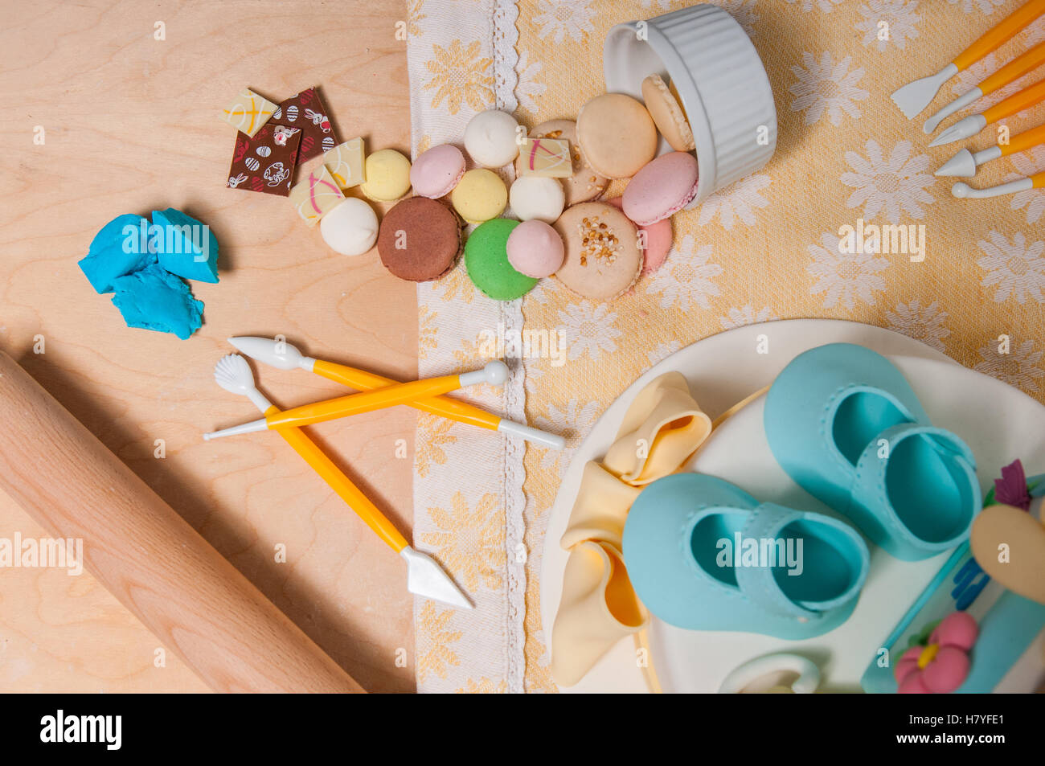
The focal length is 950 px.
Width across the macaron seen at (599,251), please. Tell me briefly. Roughly 0.045 metres.
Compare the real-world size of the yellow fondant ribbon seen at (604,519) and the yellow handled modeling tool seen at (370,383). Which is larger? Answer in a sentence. my pick is the yellow handled modeling tool
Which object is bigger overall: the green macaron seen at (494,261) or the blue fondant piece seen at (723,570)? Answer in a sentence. The blue fondant piece is the larger one.
